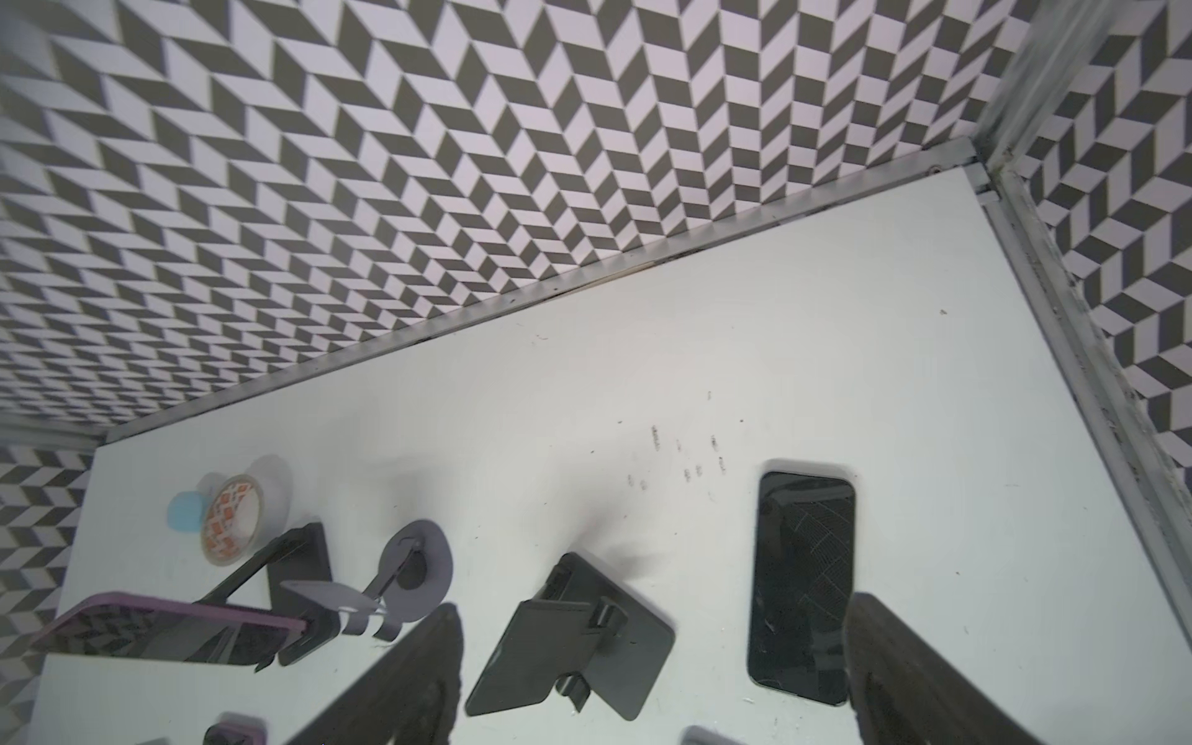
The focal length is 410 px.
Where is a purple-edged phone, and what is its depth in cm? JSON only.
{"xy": [167, 637], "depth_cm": 31.5}
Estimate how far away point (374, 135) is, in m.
0.29
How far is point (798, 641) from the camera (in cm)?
29.9
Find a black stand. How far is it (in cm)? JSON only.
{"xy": [292, 557], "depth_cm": 43.5}
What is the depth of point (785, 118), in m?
0.32
